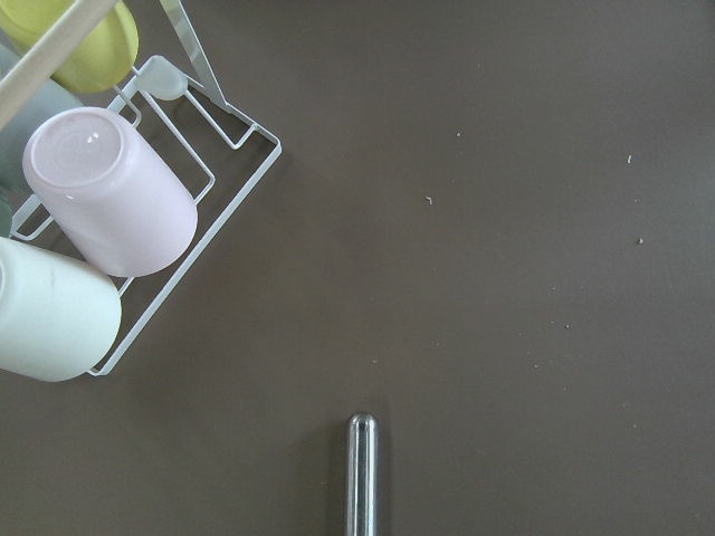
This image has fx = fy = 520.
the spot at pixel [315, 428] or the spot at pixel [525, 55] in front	The spot at pixel [315, 428].
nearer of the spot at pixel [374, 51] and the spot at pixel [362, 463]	The spot at pixel [362, 463].
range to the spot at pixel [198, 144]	43.1 cm.
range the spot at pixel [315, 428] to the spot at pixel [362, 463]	4.5 cm.
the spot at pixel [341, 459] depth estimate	39.2 cm.
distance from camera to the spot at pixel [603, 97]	45.2 cm.
